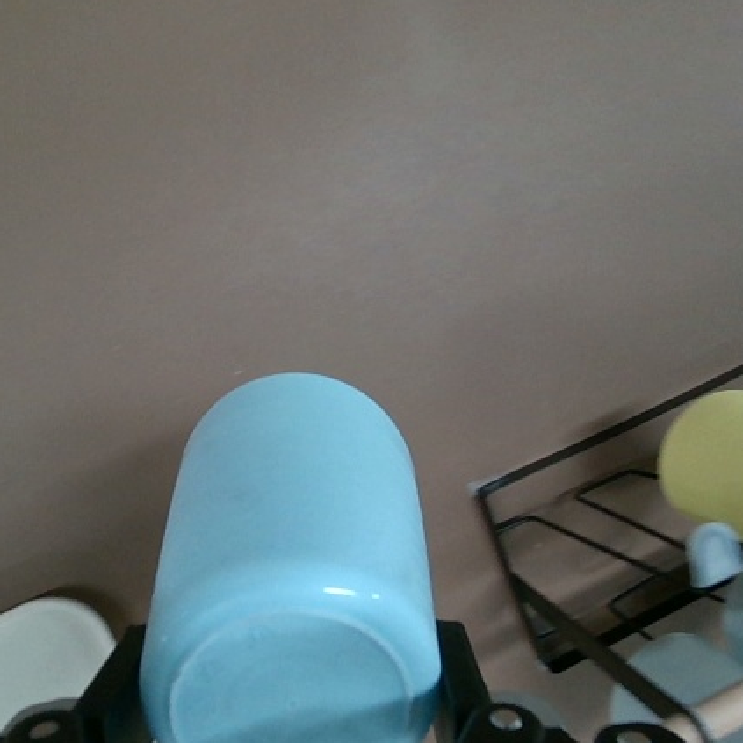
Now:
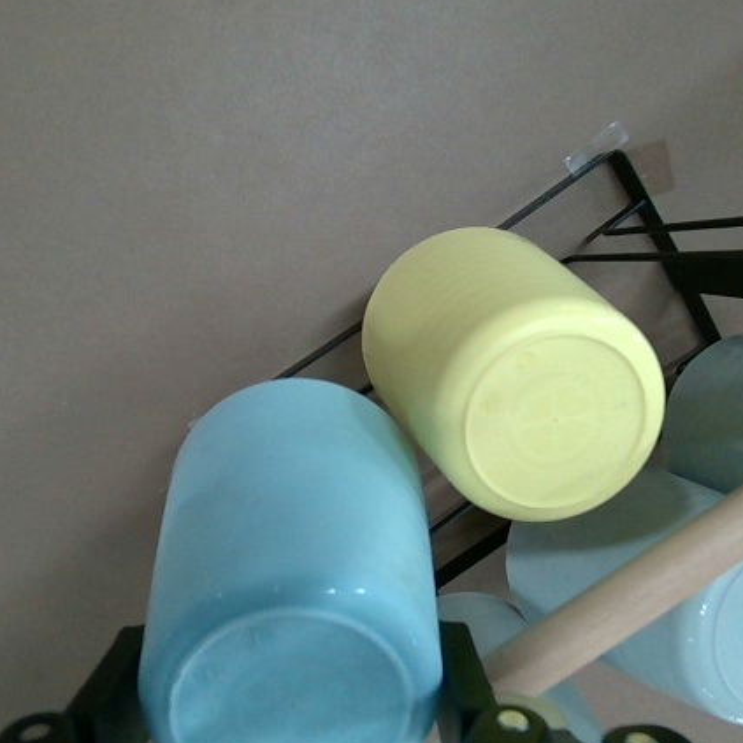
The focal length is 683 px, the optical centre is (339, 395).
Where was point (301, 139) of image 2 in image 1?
[589, 304]
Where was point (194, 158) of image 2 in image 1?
[520, 302]
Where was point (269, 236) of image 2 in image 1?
[555, 363]
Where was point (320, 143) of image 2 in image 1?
[601, 308]
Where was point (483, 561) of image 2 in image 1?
[648, 628]
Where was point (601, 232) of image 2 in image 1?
out of view
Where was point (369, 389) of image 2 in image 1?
[601, 483]
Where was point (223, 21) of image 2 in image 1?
[559, 219]
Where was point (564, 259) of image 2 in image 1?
hidden
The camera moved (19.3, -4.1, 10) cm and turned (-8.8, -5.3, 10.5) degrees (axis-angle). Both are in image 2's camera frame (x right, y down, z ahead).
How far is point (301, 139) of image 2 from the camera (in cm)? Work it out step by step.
Match in image 1: (589, 304)
Lens distortion: small
Corrected for the turn = (589, 304) rotated by (8.8, 5.3, -10.5) degrees = (642, 134)
Parallax in x = 642 - 301 = 341 px
Pixels from centre = 642 - 339 = 303 px
Depth = (focal length * move right - pixels from centre * move ahead) / parallax = (683 * 19.3 - 303 * 10) / 341 = (13181.9 - 3030) / 341 = 10151.9 / 341 = 29.8 cm
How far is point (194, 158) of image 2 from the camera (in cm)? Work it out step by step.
Match in image 1: (520, 302)
Lens distortion: small
Corrected for the turn = (520, 302) rotated by (8.8, 5.3, -10.5) degrees = (566, 148)
Parallax in x = 566 - 194 = 372 px
Pixels from centre = 566 - 339 = 227 px
Depth = (focal length * move right - pixels from centre * move ahead) / parallax = (683 * 19.3 - 227 * 10) / 372 = (13181.9 - 2270) / 372 = 10911.9 / 372 = 29.3 cm
